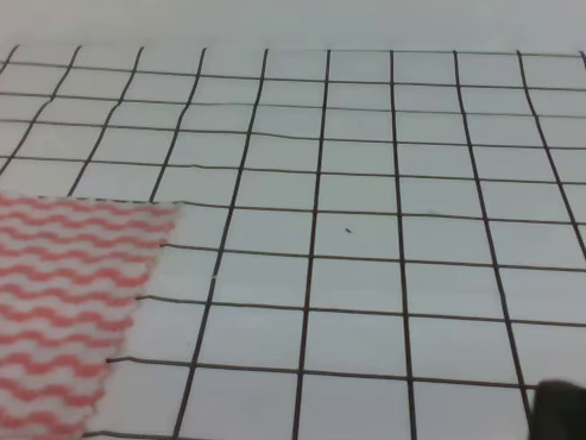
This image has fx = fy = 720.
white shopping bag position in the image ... can't see any white shopping bag
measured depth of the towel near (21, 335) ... 32.7 centimetres
